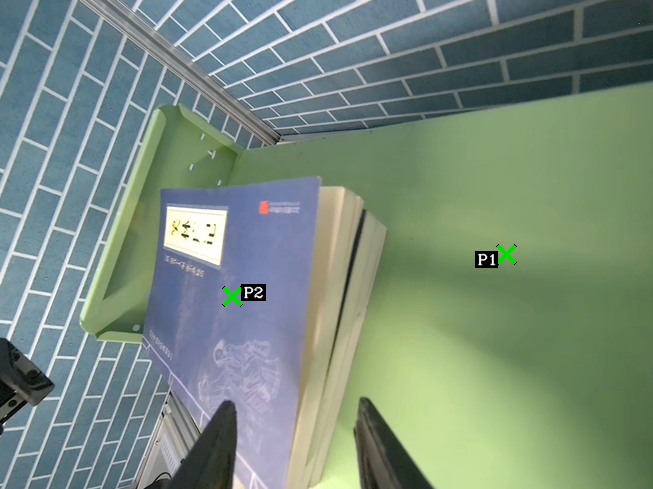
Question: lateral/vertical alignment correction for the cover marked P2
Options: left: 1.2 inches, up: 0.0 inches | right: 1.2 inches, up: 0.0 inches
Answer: left: 1.2 inches, up: 0.0 inches

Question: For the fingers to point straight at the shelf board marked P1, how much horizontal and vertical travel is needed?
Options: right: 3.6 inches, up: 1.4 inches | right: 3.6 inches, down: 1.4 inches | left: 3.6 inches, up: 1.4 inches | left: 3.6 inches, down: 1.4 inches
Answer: right: 3.6 inches, up: 1.4 inches

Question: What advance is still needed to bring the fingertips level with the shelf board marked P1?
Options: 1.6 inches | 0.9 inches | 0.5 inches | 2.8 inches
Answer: 1.6 inches

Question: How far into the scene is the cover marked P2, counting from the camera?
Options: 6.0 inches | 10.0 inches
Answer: 6.0 inches

